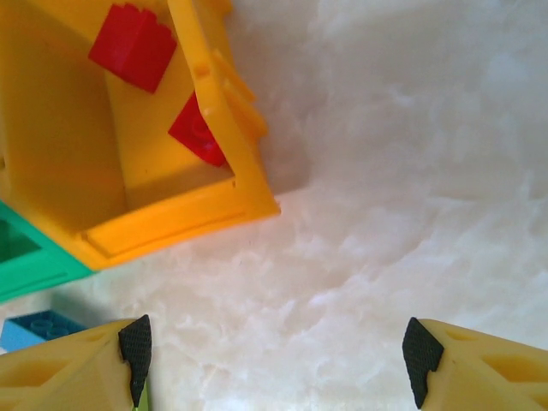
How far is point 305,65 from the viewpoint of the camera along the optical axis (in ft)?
0.665

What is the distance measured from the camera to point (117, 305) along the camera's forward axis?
0.233 m

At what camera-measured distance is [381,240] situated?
0.180 metres

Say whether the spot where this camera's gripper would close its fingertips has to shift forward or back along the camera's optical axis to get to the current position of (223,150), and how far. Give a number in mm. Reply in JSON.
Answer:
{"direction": "forward", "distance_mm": 52}

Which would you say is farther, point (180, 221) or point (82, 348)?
point (180, 221)

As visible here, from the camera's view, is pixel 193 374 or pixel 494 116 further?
pixel 193 374

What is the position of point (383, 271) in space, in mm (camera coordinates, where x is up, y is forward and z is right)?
(-33, 179, 58)

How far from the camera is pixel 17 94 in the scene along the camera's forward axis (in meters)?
0.177

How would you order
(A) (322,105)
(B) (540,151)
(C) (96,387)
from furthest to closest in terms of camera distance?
(A) (322,105) → (B) (540,151) → (C) (96,387)

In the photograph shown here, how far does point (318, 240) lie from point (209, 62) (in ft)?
0.354

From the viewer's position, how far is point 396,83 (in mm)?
184

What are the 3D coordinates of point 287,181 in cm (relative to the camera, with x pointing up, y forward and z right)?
(1.7, 20.0, 0.8)

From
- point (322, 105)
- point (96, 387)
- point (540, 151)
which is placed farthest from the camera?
point (322, 105)

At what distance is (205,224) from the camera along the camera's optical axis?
0.174 m

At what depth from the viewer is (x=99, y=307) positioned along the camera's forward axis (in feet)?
0.781

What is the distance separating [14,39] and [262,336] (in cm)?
21.8

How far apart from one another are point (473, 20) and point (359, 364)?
0.627 ft

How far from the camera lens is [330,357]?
18.4cm

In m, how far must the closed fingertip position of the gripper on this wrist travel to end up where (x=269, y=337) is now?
0.110

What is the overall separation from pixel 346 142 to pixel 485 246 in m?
0.088

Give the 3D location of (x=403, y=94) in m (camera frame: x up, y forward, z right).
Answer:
(0.063, 0.183, 0.071)

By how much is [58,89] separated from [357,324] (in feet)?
0.732

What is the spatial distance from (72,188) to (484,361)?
205 mm

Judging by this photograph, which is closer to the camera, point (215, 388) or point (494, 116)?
point (494, 116)

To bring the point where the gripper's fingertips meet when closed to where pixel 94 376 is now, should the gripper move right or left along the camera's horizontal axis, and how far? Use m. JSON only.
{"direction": "left", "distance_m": 0.037}

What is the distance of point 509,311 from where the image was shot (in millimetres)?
159

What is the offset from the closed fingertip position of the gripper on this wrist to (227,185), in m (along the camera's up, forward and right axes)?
(0.047, 0.070, -0.023)
